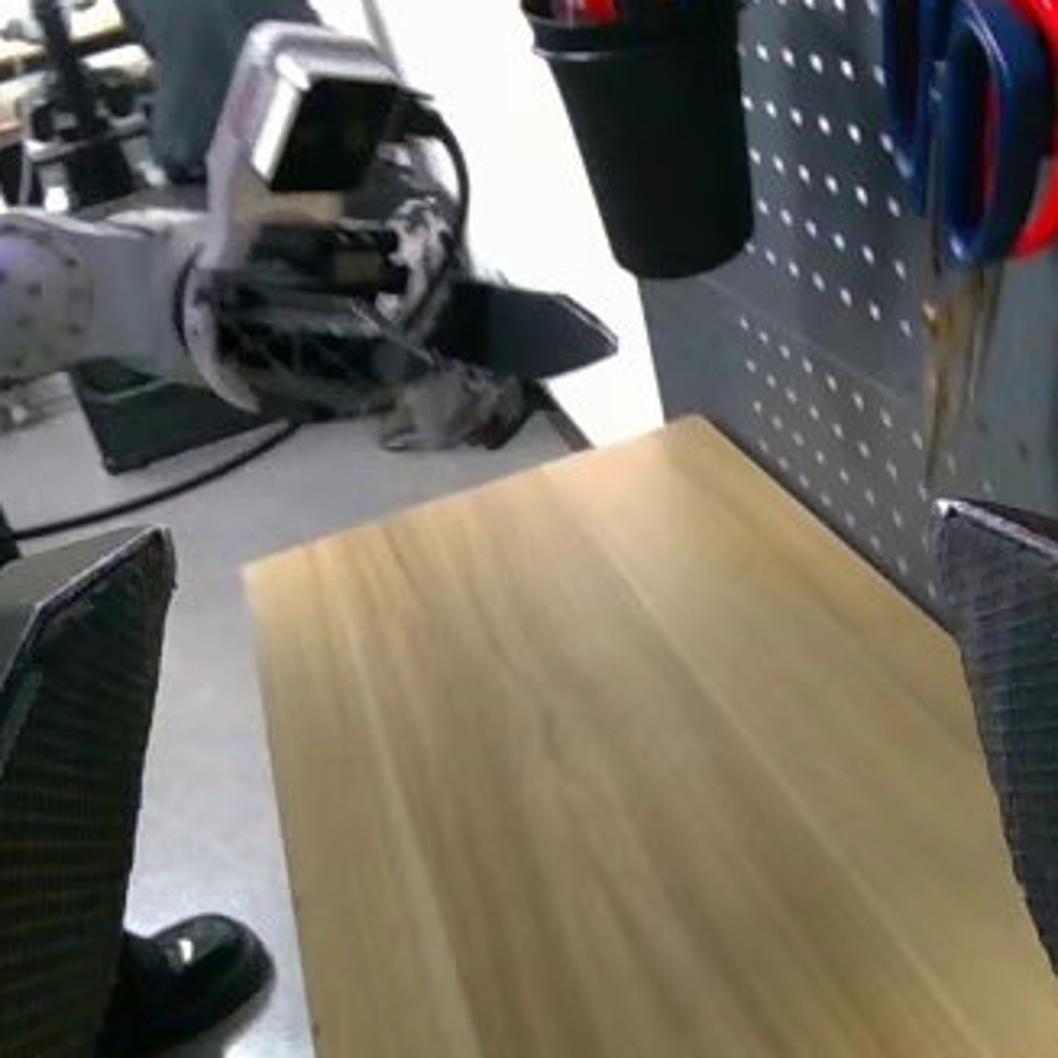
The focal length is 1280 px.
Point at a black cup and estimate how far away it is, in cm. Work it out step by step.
Location: (655, 85)
Opposite edges: (574, 132), (742, 119)
Span in the image = √((742 - 574)² + (132 - 119)²) = 169 px
Actual span ≈ 6.2 cm
Depth = focal length × actual span / span in the image = 1280 × 6.2 / 169 = 47.0 cm
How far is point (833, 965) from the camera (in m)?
0.407
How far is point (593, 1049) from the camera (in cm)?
40.5
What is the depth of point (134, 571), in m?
0.095
